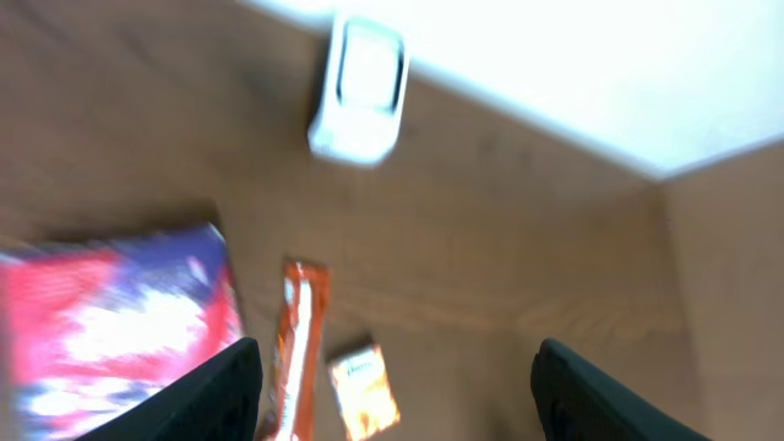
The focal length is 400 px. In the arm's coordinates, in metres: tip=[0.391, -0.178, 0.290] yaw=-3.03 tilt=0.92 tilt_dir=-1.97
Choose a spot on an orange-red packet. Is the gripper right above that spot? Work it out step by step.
Orange-red packet: at (306, 282)
Spot straight below the gripper: (201, 348)
Error right in the picture ≈ 0.082 m
Error up in the picture ≈ 0.062 m
Picture right, in the arm's axes = (cos(yaw), sin(yaw)) = (cos(-3.03), sin(-3.03)) = (-0.994, -0.111)
Picture up, in the arm's axes = (-sin(yaw), cos(yaw)) = (0.111, -0.994)
Move = error right × picture right + error up × picture up = 0.082 × (-0.994, -0.111) + 0.062 × (0.111, -0.994) = (-0.075, -0.071) m
Target = tip + move = (0.391, -0.178) + (-0.075, -0.071) = (0.316, -0.249) m
Distance to move = √((-0.075)² + (-0.071)²) = 0.103 m
Lined up (within 0.02 m)? 0.103 ≥ 0.02, so no
